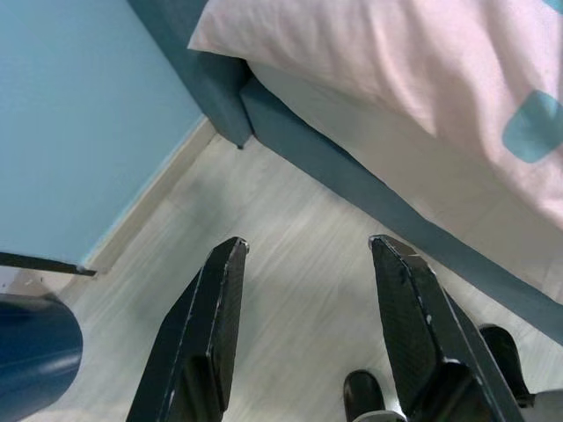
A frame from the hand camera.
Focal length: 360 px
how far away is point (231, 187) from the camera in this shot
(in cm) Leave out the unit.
80.5
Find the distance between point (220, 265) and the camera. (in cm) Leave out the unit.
8.9
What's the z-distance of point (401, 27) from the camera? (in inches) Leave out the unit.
10.5
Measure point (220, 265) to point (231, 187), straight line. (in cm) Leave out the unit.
72.7
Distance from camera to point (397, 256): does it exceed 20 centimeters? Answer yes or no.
No.
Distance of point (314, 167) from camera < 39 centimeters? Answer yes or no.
No.
